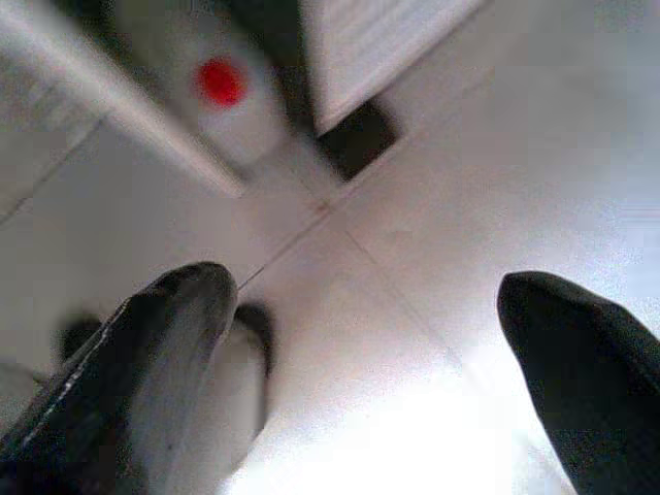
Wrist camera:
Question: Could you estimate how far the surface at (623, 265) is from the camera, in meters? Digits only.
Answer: 0.624

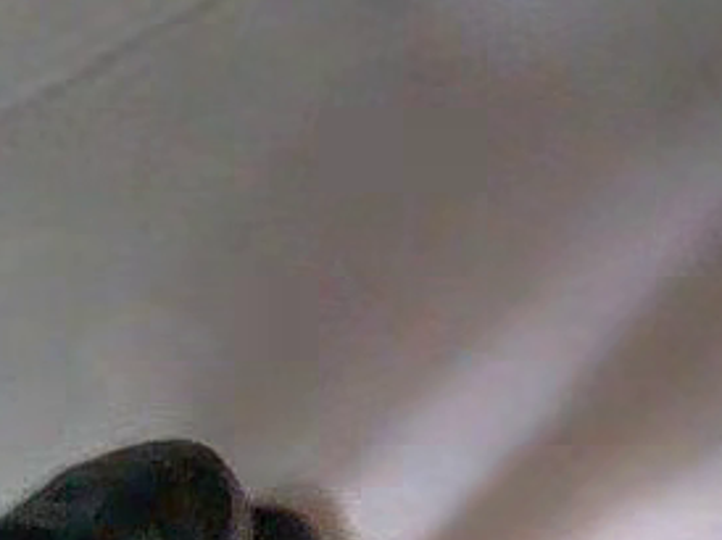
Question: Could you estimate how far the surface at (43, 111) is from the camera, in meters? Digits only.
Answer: 0.669

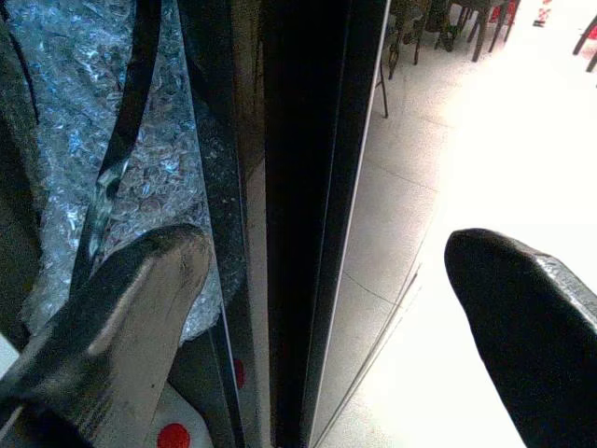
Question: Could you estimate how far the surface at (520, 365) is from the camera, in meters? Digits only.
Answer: 0.073

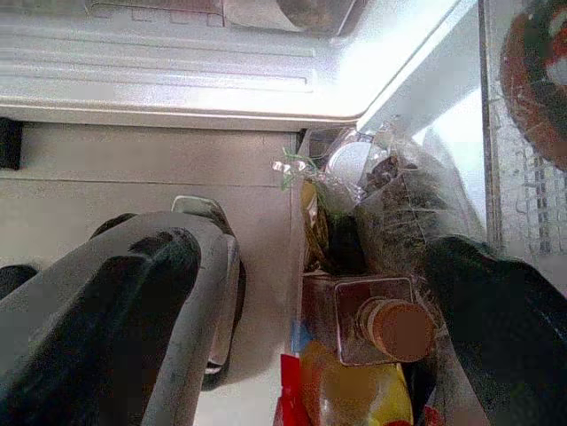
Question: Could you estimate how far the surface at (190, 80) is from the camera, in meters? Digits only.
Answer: 0.475

